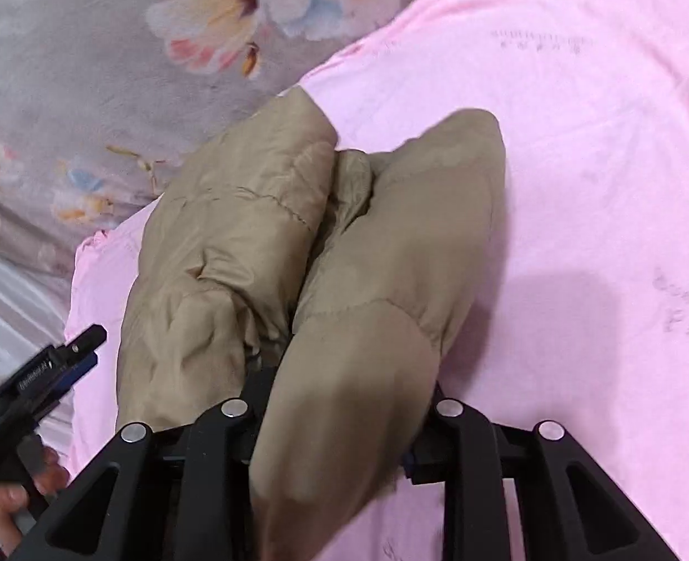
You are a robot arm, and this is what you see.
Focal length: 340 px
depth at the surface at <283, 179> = 7.5 inches.
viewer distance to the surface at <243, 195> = 7.8 inches.
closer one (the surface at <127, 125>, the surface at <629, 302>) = The surface at <629, 302>.
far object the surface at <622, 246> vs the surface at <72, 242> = The surface at <72, 242>.
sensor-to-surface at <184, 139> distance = 19.4 inches.
